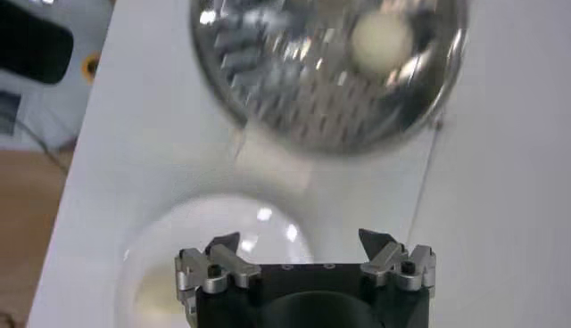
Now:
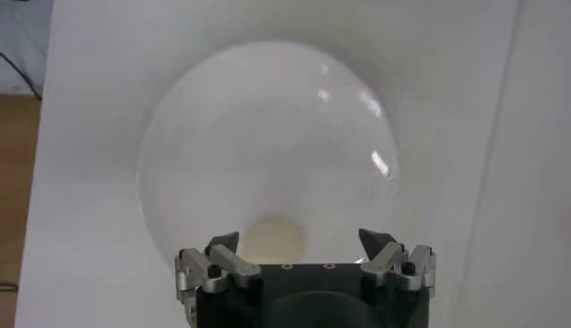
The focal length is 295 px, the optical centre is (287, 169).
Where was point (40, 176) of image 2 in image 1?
[42, 283]
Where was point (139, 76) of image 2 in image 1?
[124, 212]
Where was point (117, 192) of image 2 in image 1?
[97, 295]
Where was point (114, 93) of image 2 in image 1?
[104, 224]
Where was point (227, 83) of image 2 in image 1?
[188, 221]
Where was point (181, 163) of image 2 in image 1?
[147, 276]
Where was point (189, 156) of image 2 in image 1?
[154, 271]
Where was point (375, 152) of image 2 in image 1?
hidden
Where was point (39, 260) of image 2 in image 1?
out of view
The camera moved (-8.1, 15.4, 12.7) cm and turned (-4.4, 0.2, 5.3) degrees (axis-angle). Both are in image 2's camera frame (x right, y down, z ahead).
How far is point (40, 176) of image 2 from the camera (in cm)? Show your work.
Match in image 1: (42, 283)
Lens distortion: small
Without the rotation = (42, 283) rotated by (4.4, -0.2, -5.3) degrees = (58, 279)
Disparity in y = 279 − 176 = 103 px
Pixels from centre = 279 − 169 = 110 px
Depth = (focal length × move down − pixels from centre × move ahead) / disparity = (295 × 15.4 − 110 × 12.7) / 103 = (4543 − 1397) / 103 = 3146 / 103 = 30.5 cm
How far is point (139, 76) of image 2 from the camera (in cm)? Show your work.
Match in image 1: (124, 212)
Lens distortion: small
Without the rotation = (124, 212) rotated by (4.4, -0.2, -5.3) degrees = (128, 204)
Disparity in y = 204 − 76 = 128 px
Pixels from centre = 204 − 169 = 35 px
Depth = (focal length × move down − pixels from centre × move ahead) / disparity = (295 × 15.4 − 35 × 12.7) / 128 = (4543 − 444.5) / 128 = 4098.5 / 128 = 32.0 cm
